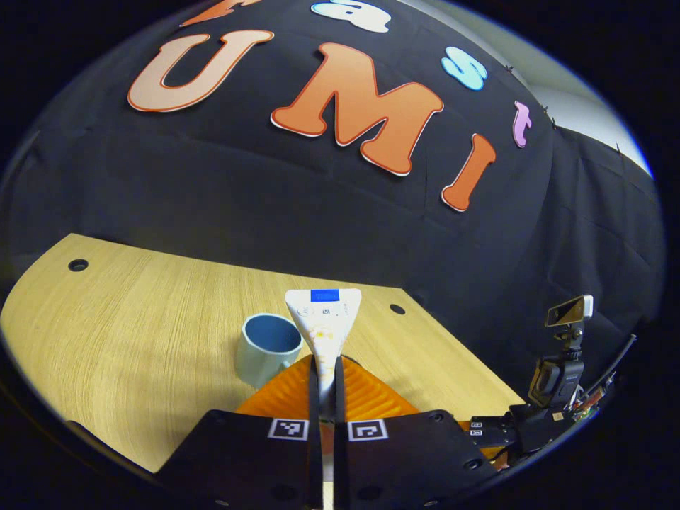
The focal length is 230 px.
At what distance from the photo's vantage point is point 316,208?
1.758ft

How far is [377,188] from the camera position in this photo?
55.4cm

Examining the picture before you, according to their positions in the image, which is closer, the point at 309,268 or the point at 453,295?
the point at 309,268

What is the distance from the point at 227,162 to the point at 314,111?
23.2cm

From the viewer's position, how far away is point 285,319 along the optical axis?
0.986 ft

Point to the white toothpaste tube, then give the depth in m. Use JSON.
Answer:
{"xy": [324, 322], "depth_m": 0.134}

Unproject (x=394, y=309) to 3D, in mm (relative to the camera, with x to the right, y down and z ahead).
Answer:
(180, 201, 694)

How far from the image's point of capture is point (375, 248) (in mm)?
660

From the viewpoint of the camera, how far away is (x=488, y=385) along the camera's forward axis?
0.41 m

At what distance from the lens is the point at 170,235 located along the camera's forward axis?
439 millimetres

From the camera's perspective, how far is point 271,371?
0.24 meters

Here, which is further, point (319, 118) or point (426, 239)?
point (426, 239)

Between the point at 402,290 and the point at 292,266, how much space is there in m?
0.44

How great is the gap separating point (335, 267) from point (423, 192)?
363 mm

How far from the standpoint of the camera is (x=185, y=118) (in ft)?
1.02

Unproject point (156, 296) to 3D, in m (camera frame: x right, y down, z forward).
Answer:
(-0.364, 0.094, 0.331)

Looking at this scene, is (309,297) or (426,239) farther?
(426,239)

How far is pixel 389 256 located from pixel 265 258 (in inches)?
14.87
